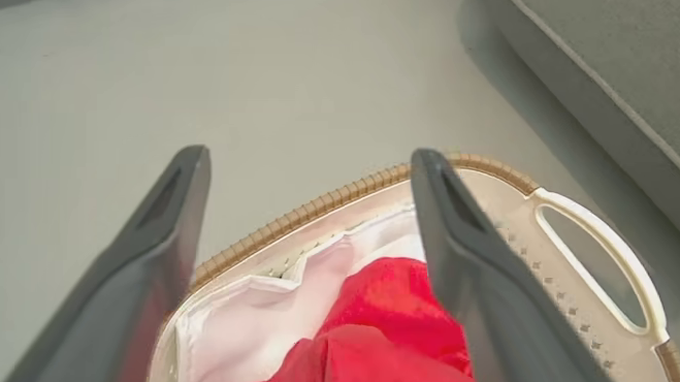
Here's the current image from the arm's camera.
Depth estimate for the surface at (464, 11), please. Give it in meters. 0.629m
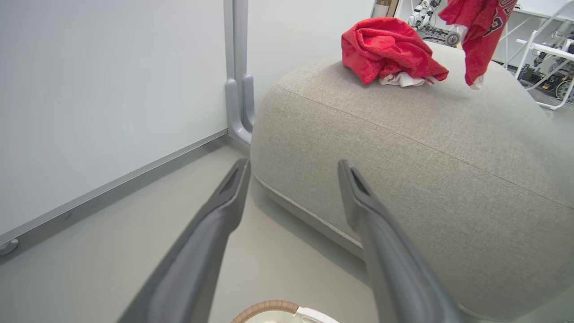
Depth estimate for the crumpled red garment @ (390, 54), please. Give it in meters. 0.319m
